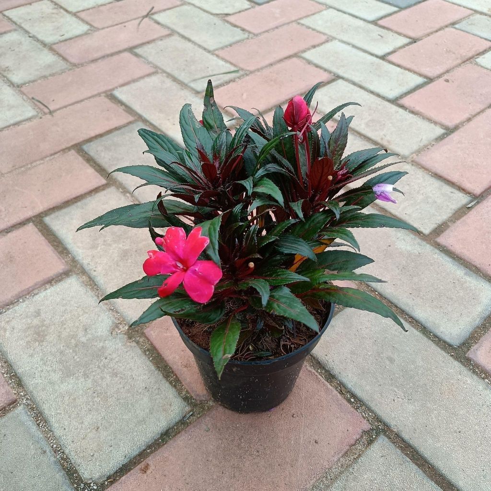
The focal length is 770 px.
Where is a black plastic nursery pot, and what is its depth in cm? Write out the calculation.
Pixel: (251, 375)
Edge pixels: (204, 381), (300, 368)
Apparent span = √((300 − 204)² + (381 − 368)²) = 97 px
True span ≈ 9.2 cm
Depth = focal length × true span / apparent span = 770 × 9.2 / 97 = 73.0 cm
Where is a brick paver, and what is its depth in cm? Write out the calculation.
Pixel: (87, 81)
Edge pixels: (29, 97), (146, 63)
Apparent span = √((146 − 29)² + (97 − 63)²) = 122 px
True span ≈ 19.4 cm
Depth = focal length × true span / apparent span = 770 × 19.4 / 122 = 122.4 cm
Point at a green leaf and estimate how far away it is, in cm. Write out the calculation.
Pixel: (128, 217)
Edge pixels: (76, 229), (160, 214)
Apparent span = √((160 − 76)² + (229 − 214)²) = 85 px
True span ≈ 7.4 cm
Depth = focal length × true span / apparent span = 770 × 7.4 / 85 = 67.0 cm
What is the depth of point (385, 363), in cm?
83.1
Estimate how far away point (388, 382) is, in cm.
81.3
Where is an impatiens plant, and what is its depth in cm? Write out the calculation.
Pixel: (254, 226)
Edge pixels: (134, 322), (379, 147)
Apparent span = √((379 − 134)² + (322 − 147)²) = 301 px
True span ≈ 25.6 cm
Depth = focal length × true span / apparent span = 770 × 25.6 / 301 = 65.5 cm
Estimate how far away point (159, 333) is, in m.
0.86
